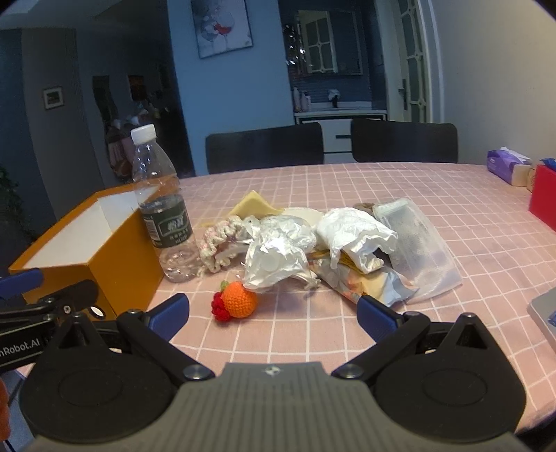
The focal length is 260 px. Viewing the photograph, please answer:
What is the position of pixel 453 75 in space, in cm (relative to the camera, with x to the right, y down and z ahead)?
(82.1, -73.6, 81.8)

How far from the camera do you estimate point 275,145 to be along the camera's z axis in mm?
836

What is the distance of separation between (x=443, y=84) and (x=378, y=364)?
142.1 cm

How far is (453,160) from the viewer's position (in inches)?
29.14

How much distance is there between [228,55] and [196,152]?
88.5cm

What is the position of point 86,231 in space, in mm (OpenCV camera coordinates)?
(-390, -7, 432)

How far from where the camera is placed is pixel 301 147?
32.47 inches

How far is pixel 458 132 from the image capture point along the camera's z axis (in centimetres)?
91.9

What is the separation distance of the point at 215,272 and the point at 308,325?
0.551 feet

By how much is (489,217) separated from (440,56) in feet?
3.37

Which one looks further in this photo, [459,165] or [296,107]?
[296,107]

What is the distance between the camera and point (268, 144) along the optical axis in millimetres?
838

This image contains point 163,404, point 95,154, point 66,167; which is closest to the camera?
point 163,404

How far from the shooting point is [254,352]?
0.817ft

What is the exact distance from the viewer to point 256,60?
1672 millimetres

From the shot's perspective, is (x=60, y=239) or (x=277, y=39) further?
(x=277, y=39)

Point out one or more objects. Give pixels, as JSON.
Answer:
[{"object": "water bottle", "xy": [163, 209]}, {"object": "clear pouch", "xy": [414, 250]}, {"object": "red box", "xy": [544, 198]}, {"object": "purple tissue pack", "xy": [507, 169]}]

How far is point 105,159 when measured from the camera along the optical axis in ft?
7.72
